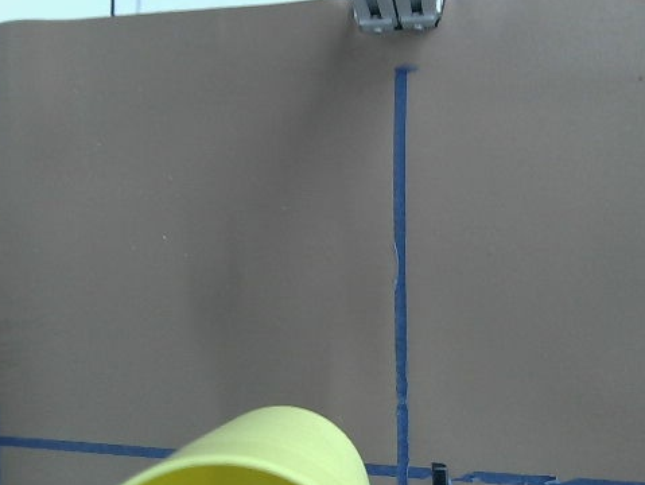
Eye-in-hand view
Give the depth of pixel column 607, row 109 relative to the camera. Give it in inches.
19.4 inches
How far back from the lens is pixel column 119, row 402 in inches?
22.9 inches
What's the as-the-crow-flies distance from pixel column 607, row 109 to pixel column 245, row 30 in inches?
12.2 inches
